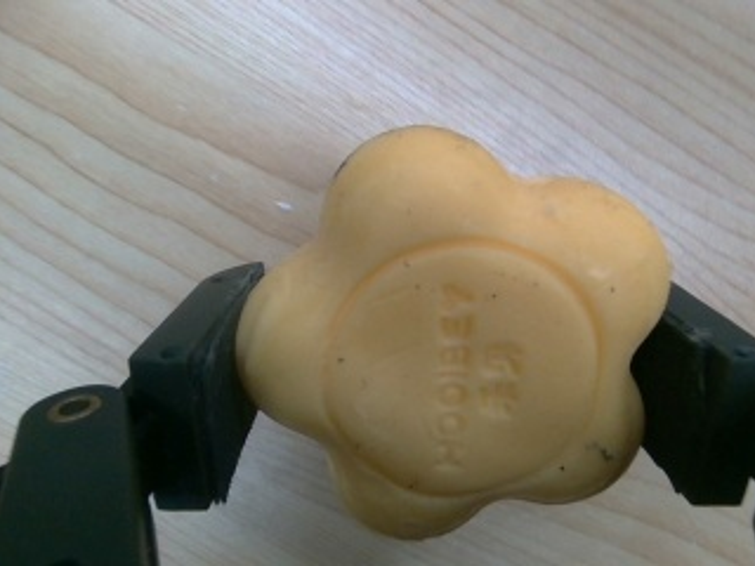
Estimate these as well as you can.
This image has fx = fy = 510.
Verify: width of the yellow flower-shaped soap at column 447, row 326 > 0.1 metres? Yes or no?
No

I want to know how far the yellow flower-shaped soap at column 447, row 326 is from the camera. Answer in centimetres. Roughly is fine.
6 centimetres

